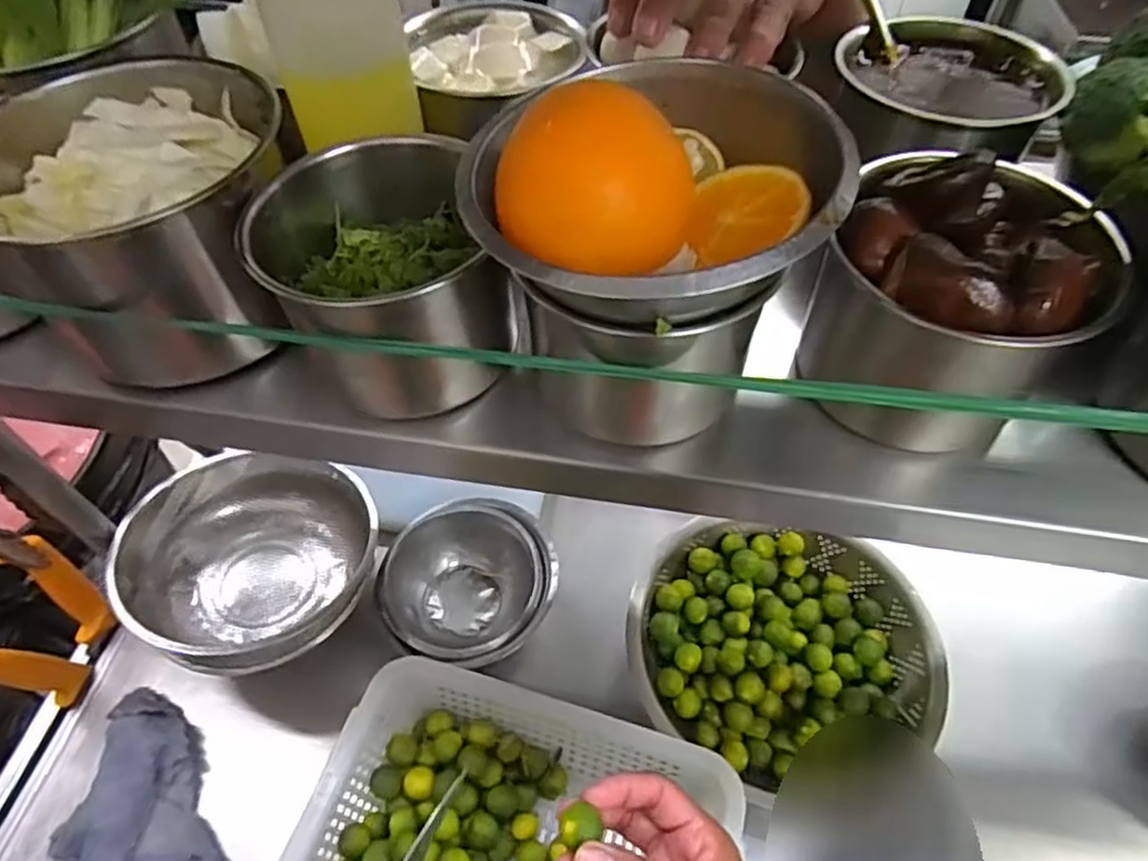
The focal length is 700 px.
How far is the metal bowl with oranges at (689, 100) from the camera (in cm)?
27.5
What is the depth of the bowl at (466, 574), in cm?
69.1
